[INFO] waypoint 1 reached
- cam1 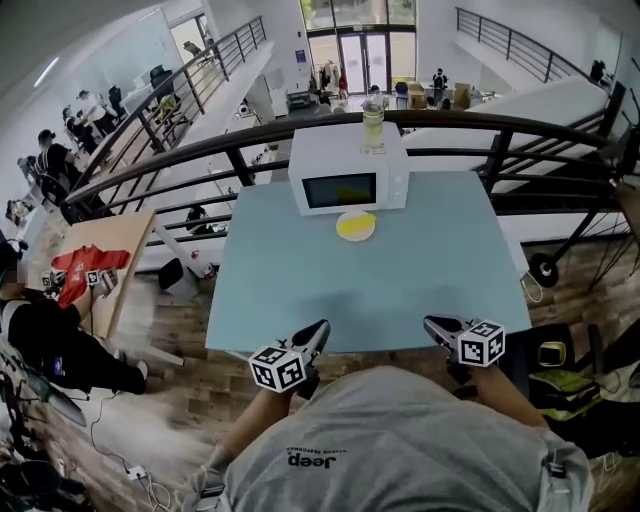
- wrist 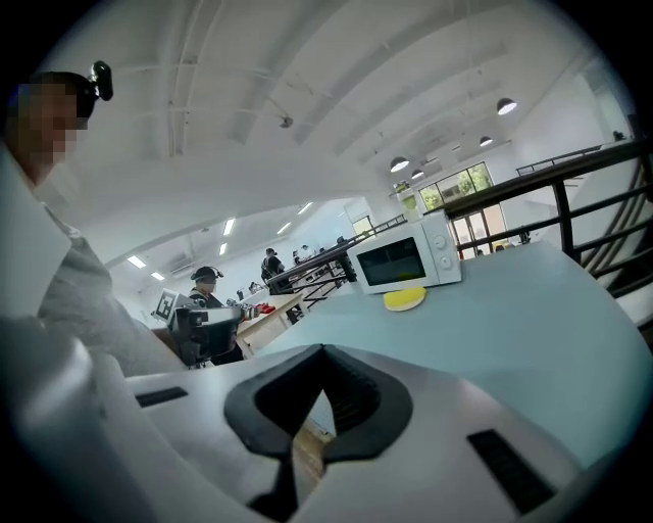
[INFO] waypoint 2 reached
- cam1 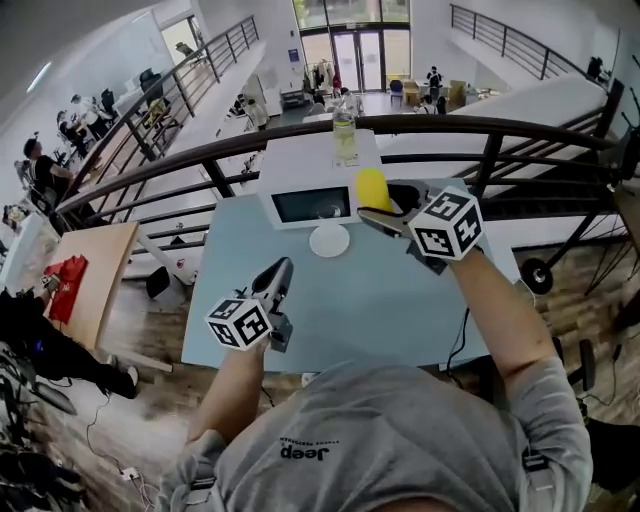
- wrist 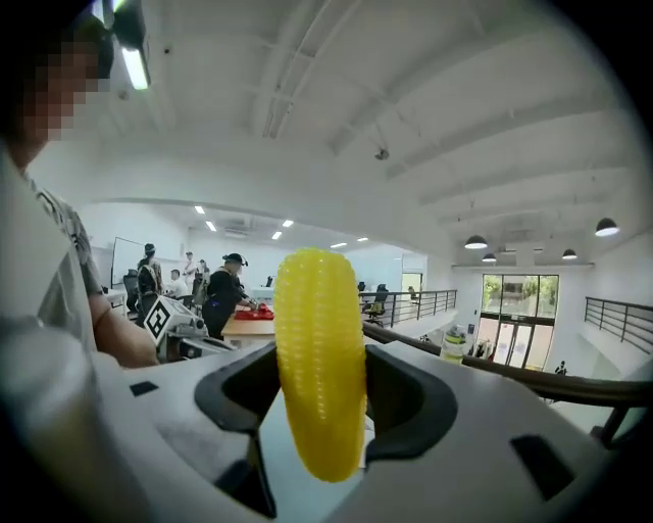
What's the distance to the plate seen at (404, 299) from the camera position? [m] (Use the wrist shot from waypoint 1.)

0.52

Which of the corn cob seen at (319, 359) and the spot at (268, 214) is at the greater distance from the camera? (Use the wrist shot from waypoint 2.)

spot at (268, 214)

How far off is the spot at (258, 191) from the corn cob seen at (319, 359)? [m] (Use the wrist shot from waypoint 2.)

2.45

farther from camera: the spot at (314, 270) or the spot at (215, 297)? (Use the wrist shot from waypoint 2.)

spot at (215, 297)

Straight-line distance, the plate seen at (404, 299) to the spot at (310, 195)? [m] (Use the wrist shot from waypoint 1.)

3.17

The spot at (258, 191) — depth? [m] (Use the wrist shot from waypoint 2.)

2.00

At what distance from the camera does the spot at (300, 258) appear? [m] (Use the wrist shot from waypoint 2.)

0.08

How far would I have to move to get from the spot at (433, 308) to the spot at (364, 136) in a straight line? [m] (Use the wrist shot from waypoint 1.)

4.63

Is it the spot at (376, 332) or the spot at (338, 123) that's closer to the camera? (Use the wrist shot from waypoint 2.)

spot at (376, 332)

